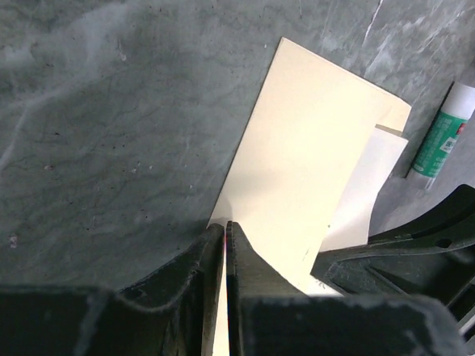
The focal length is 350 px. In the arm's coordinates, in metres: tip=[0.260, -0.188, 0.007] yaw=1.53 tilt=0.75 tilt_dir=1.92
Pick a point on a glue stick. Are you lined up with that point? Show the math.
Glue stick: at (460, 103)
Spot straight below the gripper: (217, 224)
Error right in the image ≈ 0.201 m
Error up in the image ≈ 0.009 m
Image right, in the arm's axes = (cos(yaw), sin(yaw)) = (cos(1.53), sin(1.53)) = (0.041, 0.999)
Image up, in the arm's axes = (-sin(yaw), cos(yaw)) = (-0.999, 0.041)
Move = error right · image right + error up · image up = 0.201 · (0.041, 0.999) + 0.009 · (-0.999, 0.041) = (-0.001, 0.201) m
Goal = tip + move = (0.260, -0.188) + (-0.001, 0.201) = (0.259, 0.013) m
Length of the move = √((-0.001)² + 0.201²) = 0.201 m
Lined up (within 0.02 m)? 0.201 ≥ 0.02, so no
